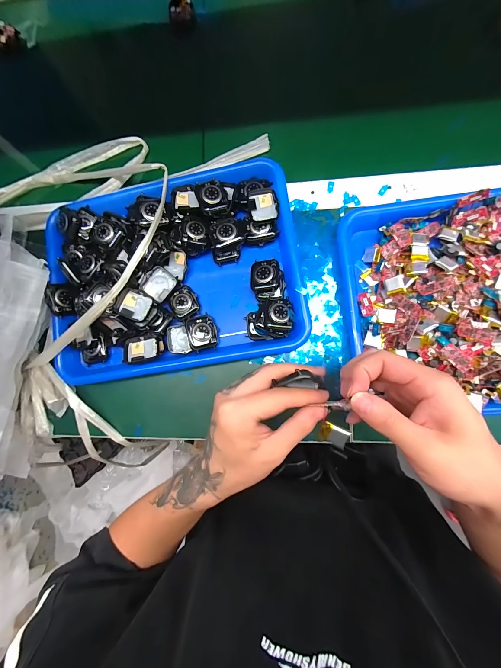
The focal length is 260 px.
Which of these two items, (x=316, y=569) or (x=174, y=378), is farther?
(x=174, y=378)

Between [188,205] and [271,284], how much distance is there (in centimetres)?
15.4

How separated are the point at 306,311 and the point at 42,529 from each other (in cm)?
145.7

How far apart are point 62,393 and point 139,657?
26.9 centimetres

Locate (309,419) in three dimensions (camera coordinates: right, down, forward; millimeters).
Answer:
(48, 69, 214)

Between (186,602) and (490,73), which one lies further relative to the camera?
(490,73)

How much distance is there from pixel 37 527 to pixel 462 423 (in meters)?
1.545

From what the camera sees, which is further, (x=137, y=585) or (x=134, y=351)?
(x=134, y=351)

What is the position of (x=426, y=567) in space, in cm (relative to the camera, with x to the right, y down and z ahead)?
(16.8, 22.3, 25.2)

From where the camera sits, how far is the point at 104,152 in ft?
1.299

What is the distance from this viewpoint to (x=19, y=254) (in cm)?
32.0

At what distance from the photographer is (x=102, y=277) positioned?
13.44 inches

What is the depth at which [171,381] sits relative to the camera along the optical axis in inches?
14.13

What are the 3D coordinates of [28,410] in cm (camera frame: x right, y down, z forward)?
(-30.5, 10.5, 36.2)

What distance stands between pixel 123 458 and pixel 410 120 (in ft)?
3.311

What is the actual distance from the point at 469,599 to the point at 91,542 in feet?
1.210

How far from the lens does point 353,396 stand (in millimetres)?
196

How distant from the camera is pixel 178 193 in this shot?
13.77 inches

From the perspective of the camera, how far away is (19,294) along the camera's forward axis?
12.54 inches

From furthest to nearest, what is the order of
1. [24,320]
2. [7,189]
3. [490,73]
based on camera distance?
[490,73] → [7,189] → [24,320]

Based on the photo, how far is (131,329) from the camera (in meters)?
0.337

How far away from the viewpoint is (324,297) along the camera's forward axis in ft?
1.108

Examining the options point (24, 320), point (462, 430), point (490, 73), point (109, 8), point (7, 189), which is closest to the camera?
point (462, 430)
